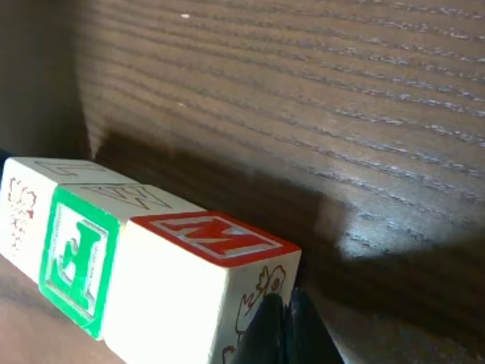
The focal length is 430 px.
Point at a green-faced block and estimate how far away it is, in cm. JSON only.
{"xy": [83, 230], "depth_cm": 9.8}
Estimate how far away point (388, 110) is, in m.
0.093
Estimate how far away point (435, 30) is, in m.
0.088
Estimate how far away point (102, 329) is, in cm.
9.3
